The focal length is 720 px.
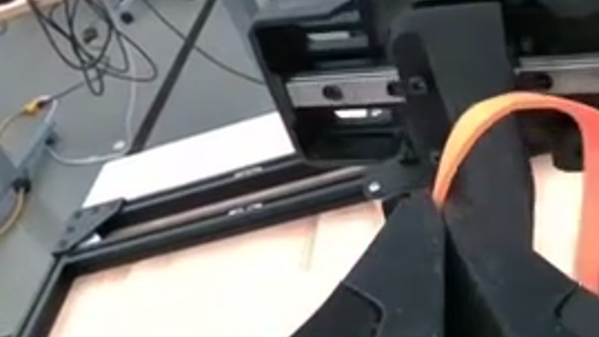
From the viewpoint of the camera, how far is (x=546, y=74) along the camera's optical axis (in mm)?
182

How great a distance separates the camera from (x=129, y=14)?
386.2 cm

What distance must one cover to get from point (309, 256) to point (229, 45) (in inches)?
104.39

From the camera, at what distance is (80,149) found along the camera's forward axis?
2.998 meters

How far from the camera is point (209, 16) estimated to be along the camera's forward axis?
3.456 metres

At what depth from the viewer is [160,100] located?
2.982 meters

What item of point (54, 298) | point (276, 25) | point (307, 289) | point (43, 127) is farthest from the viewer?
point (43, 127)

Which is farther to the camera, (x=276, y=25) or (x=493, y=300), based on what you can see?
(x=276, y=25)

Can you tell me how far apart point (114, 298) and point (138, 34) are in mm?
3193

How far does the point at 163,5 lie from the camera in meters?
3.860

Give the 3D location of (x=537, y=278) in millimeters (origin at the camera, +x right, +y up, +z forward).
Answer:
(26, -12, 76)

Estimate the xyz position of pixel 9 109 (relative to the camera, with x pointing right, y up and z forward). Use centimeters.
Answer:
(-132.8, 28.1, 345.3)

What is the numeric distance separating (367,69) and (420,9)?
0.032m

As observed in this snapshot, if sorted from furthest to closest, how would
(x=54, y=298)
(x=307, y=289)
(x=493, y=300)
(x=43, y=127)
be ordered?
(x=43, y=127)
(x=54, y=298)
(x=307, y=289)
(x=493, y=300)

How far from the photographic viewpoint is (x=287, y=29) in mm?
209

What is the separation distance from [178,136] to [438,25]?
2594mm

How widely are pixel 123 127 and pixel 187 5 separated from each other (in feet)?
3.310

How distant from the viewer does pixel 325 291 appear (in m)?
0.561

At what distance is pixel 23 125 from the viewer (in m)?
3.356

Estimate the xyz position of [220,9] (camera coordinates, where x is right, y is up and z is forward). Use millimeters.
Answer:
(-372, 766, 3457)

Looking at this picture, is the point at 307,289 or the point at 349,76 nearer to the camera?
the point at 349,76

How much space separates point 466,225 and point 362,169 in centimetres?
54.0

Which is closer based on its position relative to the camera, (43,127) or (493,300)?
(493,300)
